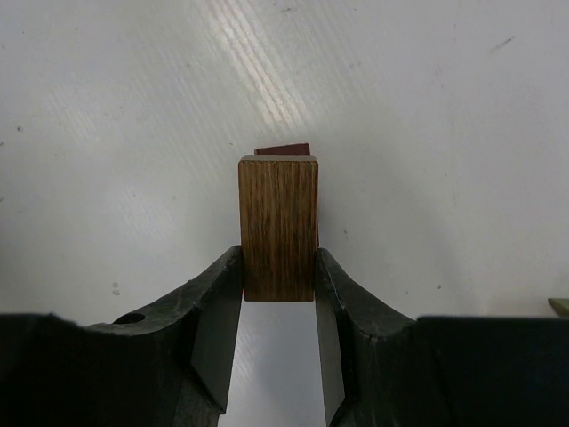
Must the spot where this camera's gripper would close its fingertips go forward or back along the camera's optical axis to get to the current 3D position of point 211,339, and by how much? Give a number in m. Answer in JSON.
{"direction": "back", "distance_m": 0.062}

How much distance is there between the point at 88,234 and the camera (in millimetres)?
228

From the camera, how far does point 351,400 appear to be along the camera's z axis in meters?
0.07

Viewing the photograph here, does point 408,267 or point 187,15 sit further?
point 408,267

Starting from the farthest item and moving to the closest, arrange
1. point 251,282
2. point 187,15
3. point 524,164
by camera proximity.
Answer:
point 524,164, point 187,15, point 251,282

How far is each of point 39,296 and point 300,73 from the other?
0.23 metres

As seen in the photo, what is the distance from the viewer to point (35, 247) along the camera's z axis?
0.23 meters

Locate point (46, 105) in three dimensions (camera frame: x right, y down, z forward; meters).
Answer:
(-0.151, -0.065, 0.212)

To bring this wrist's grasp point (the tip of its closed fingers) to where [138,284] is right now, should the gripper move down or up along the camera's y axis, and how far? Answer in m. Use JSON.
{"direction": "down", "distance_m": 0.031}

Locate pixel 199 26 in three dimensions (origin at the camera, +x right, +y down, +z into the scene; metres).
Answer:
(-0.055, -0.110, 0.207)

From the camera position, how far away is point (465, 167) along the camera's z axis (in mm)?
228

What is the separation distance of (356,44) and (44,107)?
0.20 m

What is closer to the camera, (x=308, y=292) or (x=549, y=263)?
(x=308, y=292)

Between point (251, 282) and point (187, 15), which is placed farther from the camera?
point (187, 15)

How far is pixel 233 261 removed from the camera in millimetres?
123

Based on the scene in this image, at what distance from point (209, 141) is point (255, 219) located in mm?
106

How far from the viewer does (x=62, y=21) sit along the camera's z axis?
0.20 meters

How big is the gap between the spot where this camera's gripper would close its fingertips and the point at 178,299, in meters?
0.07

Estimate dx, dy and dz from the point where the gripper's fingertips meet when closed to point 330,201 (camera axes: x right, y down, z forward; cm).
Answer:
(3.1, -2.5, 8.0)

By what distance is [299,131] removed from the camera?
0.22 m

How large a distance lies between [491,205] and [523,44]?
0.333ft

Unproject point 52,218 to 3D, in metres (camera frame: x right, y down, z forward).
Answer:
(-0.156, 0.005, 0.225)

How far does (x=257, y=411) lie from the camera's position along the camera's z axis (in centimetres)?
25.6

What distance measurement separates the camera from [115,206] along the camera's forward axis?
22.5 centimetres

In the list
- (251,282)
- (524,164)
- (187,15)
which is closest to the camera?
(251,282)

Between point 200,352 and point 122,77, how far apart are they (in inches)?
7.60

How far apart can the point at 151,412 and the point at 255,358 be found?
201 mm
